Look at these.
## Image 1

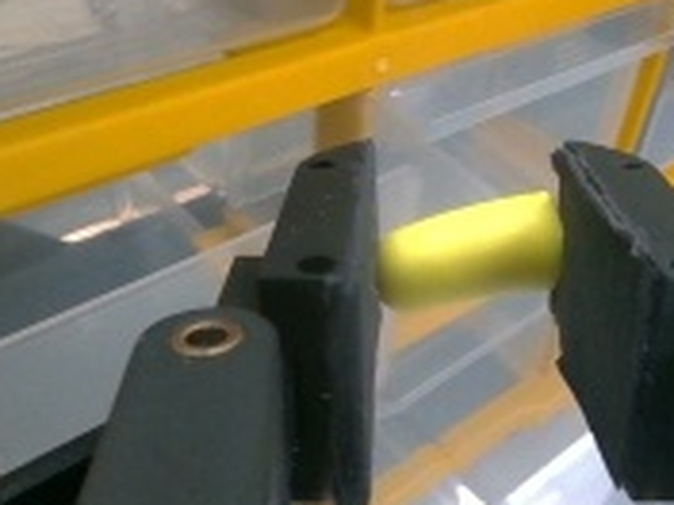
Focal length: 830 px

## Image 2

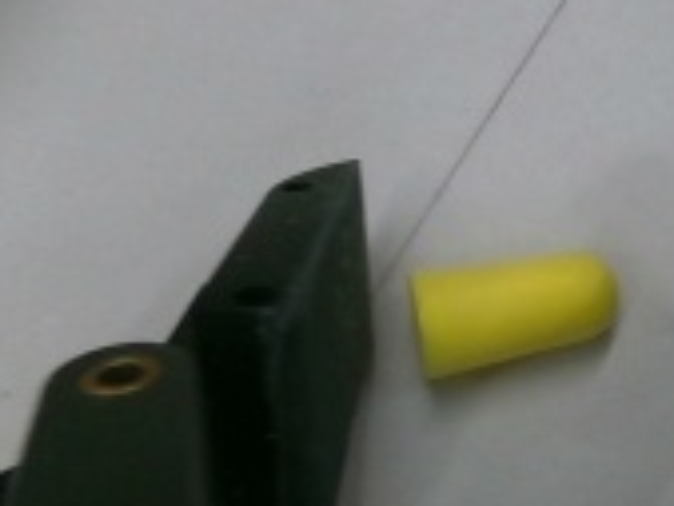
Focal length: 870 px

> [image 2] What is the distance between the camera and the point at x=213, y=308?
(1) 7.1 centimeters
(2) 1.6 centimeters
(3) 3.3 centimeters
(1)
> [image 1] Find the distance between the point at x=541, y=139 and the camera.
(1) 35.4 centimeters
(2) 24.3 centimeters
(2)
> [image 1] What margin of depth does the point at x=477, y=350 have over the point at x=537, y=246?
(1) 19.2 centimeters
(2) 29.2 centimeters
(1)
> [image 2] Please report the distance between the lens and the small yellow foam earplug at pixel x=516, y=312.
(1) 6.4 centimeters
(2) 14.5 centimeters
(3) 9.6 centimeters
(3)
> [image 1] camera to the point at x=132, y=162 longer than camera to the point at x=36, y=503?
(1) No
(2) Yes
(2)
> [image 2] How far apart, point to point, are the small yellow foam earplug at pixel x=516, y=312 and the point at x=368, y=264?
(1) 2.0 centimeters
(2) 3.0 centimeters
(1)
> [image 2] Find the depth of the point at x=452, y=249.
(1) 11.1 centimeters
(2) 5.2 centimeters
(1)
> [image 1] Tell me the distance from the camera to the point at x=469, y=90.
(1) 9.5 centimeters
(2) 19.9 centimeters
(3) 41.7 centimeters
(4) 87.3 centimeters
(2)
